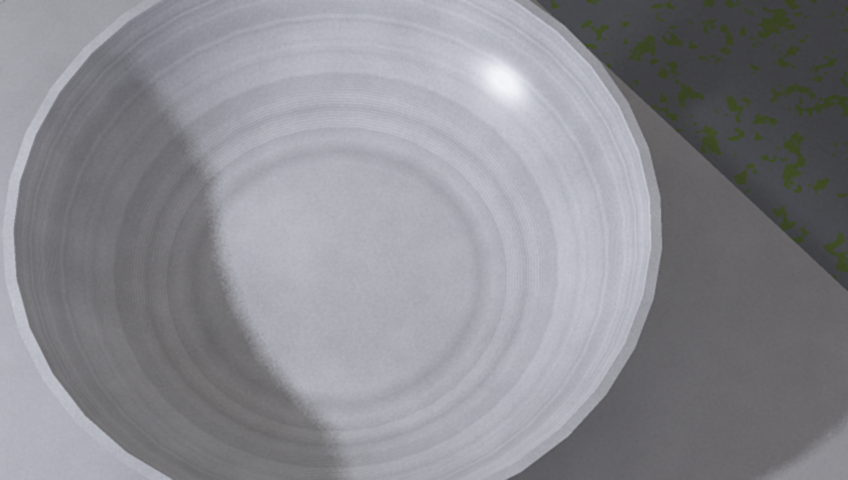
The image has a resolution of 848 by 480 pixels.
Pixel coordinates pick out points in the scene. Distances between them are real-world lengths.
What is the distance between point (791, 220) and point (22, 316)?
72.9cm

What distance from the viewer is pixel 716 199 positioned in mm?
612

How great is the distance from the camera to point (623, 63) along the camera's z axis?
1.247 metres

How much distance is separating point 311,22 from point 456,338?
0.354ft

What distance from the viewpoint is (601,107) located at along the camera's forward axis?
1.918ft

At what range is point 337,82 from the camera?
617 millimetres

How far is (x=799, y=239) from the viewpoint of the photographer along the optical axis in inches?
46.88

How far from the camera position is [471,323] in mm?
587

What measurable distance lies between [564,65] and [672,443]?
11.5 centimetres

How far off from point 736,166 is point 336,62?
0.635 meters

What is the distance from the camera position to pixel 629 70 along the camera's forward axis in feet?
4.084

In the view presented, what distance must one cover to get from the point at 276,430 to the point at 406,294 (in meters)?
0.057

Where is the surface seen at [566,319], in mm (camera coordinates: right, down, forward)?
(41, 23, 575)

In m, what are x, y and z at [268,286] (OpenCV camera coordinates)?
(-0.046, 0.014, 0.592)

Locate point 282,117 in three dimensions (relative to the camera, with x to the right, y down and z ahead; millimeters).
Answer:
(-43, -37, 616)

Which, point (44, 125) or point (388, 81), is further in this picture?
point (388, 81)

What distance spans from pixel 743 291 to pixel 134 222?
0.181 m

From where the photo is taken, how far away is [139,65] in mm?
598

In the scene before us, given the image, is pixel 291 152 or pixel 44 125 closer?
pixel 44 125

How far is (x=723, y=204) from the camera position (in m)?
0.611
